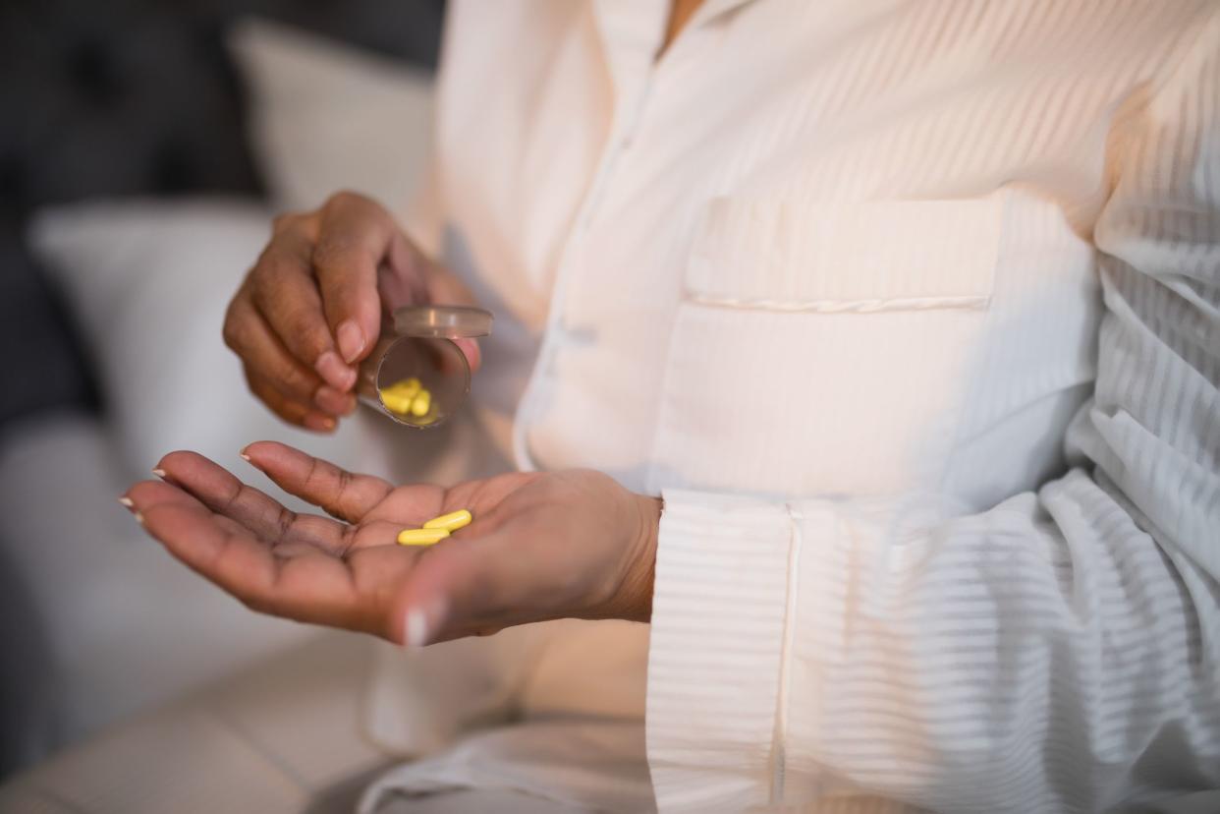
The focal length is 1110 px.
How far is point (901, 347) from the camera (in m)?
0.39
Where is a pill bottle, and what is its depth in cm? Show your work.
Position in the image: (422, 360)
Opposite edges: (381, 411), (469, 307)
Span in the image = sqrt((469 - 381)^2 + (411 - 307)^2) = 136 px
Actual span: about 5.0 cm
Distance from the camera = focal length * actual span / span in the image = 1110 * 5.0 / 136 = 40.8 cm
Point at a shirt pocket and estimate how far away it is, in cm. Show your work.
Position in the image: (823, 344)
Opposite edges: (653, 469), (1004, 210)
Span in the image = sqrt((1004 - 653)^2 + (469 - 210)^2) = 436 px
Actual span: about 15.7 cm
Distance from the camera = focal length * actual span / span in the image = 1110 * 15.7 / 436 = 40.0 cm
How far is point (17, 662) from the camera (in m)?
0.62
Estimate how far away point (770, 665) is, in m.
0.36
